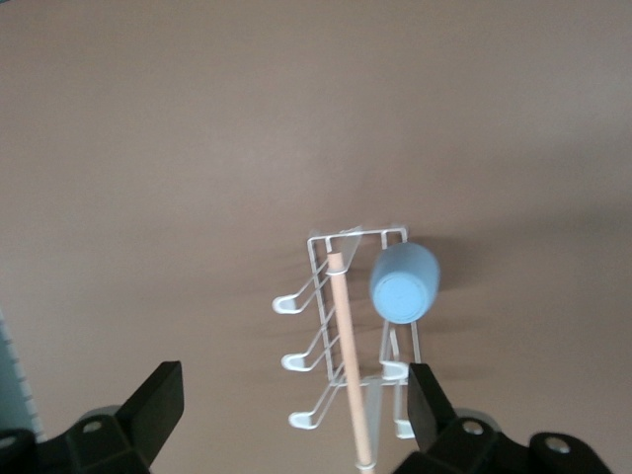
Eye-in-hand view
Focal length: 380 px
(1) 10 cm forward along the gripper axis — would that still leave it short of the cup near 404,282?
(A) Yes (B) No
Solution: (A)
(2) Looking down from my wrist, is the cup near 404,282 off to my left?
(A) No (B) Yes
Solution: (A)
